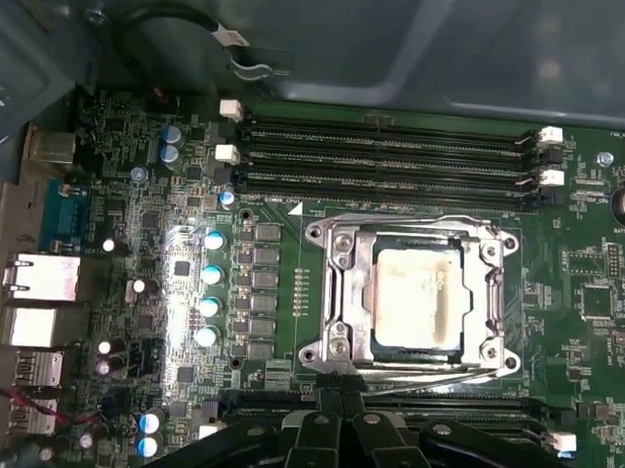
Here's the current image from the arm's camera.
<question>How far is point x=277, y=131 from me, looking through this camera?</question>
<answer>0.190 metres</answer>
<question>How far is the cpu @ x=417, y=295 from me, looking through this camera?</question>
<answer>0.180 metres</answer>
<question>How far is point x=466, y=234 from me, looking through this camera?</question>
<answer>0.190 metres</answer>
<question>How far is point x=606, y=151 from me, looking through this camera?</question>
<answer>0.205 metres</answer>
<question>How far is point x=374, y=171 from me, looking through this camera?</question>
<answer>0.192 metres</answer>
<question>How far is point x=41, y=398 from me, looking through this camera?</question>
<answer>0.157 metres</answer>
